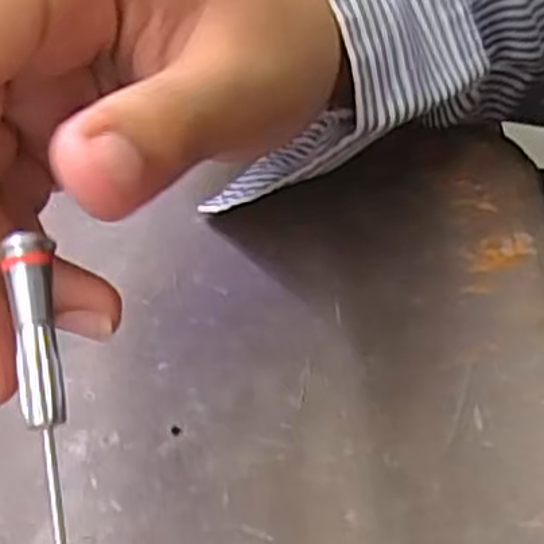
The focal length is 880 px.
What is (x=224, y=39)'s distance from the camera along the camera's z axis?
0.162 meters

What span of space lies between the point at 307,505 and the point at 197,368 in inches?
1.87

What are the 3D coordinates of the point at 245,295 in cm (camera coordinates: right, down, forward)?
(-0.8, 0.7, 25.2)

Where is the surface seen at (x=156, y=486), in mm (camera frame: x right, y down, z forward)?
(-28, 53, 216)

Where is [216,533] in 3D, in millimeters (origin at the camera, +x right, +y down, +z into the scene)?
(-13, 62, 210)

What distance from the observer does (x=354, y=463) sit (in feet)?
0.735

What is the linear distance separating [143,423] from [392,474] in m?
0.064

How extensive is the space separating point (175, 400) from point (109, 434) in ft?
0.063

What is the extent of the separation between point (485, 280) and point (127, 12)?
0.146 meters

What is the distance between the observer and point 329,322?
0.820ft

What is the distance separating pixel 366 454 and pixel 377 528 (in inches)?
0.77

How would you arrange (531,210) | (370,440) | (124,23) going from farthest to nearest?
(531,210)
(370,440)
(124,23)

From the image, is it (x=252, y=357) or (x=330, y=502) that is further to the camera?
(x=252, y=357)

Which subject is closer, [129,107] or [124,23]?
[129,107]

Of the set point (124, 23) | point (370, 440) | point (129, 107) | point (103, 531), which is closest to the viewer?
point (129, 107)

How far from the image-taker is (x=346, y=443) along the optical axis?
227mm

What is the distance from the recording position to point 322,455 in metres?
0.224

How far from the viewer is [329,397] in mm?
235

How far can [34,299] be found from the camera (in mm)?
135

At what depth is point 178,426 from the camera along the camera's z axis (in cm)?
22.6

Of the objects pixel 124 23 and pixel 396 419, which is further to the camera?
pixel 396 419

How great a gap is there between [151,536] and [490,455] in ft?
0.290

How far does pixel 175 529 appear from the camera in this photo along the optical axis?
209 mm
